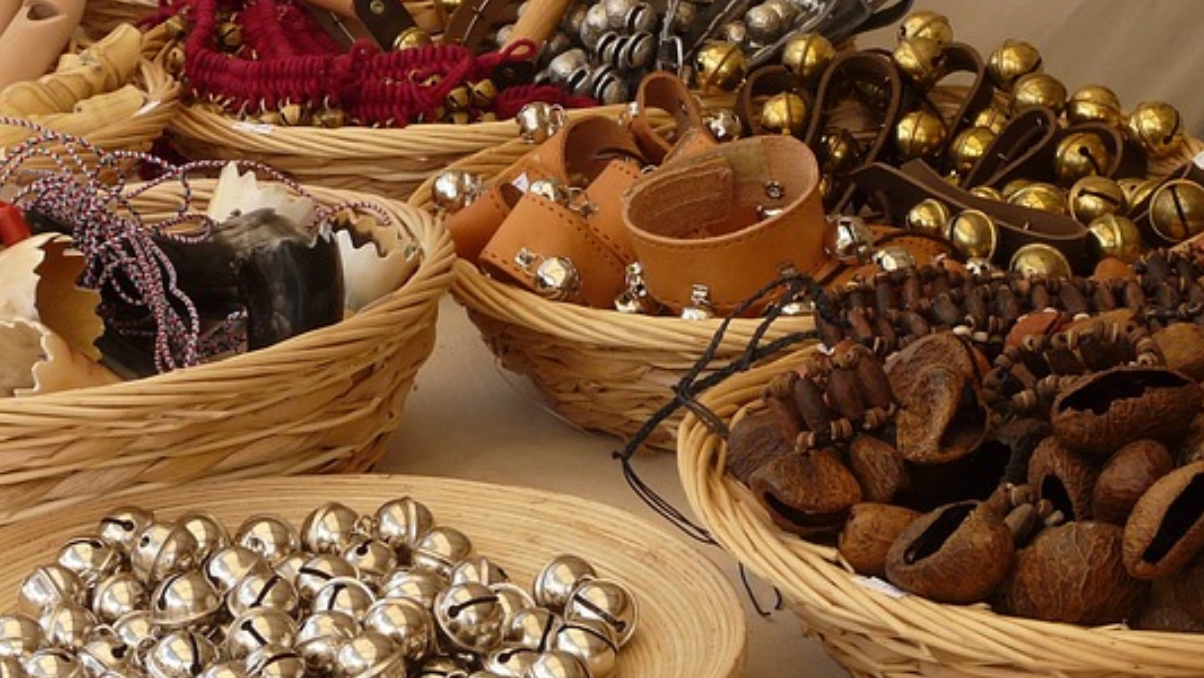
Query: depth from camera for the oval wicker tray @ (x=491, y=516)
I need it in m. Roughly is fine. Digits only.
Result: 1.21
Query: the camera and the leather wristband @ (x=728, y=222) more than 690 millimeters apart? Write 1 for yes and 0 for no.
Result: 1
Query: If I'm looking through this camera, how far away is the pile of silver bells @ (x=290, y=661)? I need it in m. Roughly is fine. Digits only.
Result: 1.09
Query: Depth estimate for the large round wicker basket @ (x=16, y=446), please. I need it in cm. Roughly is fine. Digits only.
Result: 117
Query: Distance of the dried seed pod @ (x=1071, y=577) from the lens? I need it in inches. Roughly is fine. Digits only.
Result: 42
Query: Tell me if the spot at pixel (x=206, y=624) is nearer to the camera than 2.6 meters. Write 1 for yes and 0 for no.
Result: 1
